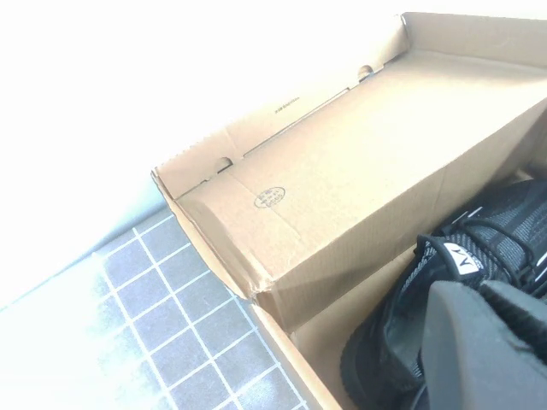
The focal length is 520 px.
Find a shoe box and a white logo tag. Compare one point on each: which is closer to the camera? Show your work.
Shoe box: at (304, 201), depth: about 44.3 cm
White logo tag: at (466, 264), depth: about 37.5 cm
Depths: 37.5 < 44.3
Closer: white logo tag
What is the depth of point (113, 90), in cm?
44.5
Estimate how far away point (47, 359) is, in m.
0.512
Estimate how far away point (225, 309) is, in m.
0.510
